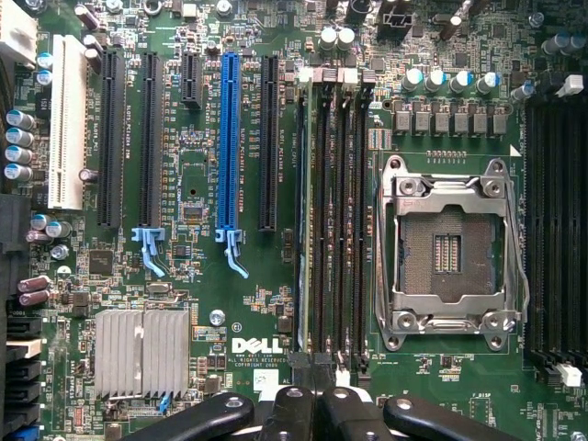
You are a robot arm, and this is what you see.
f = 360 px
The camera is separated from the end clips at (309, 77) by 0.18 m.
The camera is separated from the CPU socket at (446, 253) by 0.19 m.
The camera is separated from the spot at (15, 308) by 0.19 m.
The camera is separated from the spot at (543, 393) by 0.20 m.
The camera is separated from the spot at (252, 63) by 0.20 m.
